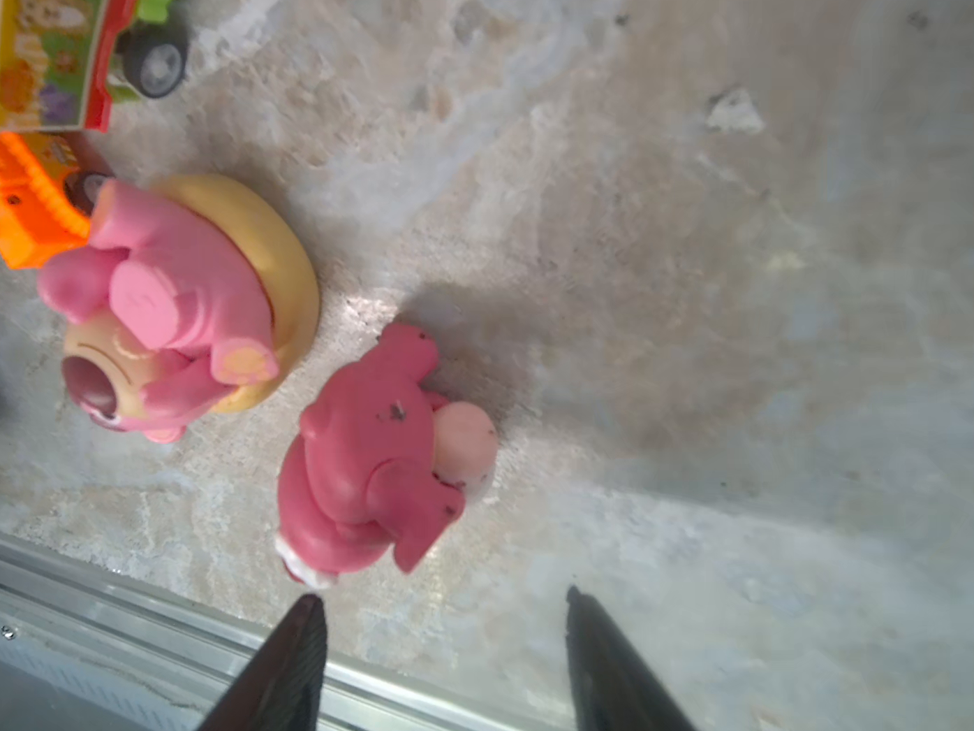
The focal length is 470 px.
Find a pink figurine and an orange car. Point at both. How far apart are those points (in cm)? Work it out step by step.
Pink figurine: at (162, 302), depth ≈ 9.1 cm
Orange car: at (8, 179), depth ≈ 10.9 cm
Offset in the image plane ≈ 5.4 cm
Depth offset = 10.9 - 9.1 = 1.8 cm
Total distance = √(offset in the image plane² + depth offset²) = √(5.4² + 1.8²) = 5.7 cm
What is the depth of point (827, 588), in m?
0.11
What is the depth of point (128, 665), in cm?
26.1
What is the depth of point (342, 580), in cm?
16.7
